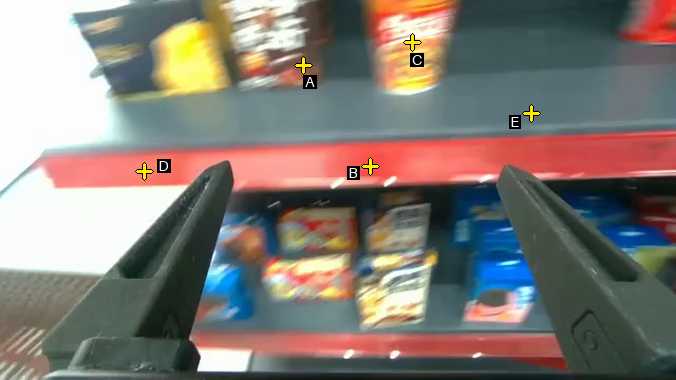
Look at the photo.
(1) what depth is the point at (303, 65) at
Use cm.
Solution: 40.7 centimeters
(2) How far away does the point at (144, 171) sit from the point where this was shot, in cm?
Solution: 36.0 centimeters
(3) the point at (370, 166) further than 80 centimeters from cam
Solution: No
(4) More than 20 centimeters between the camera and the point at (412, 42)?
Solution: Yes
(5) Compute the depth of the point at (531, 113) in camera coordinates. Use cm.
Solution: 35.1 centimeters
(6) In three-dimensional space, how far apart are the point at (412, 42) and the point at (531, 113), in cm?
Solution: 14.3 centimeters
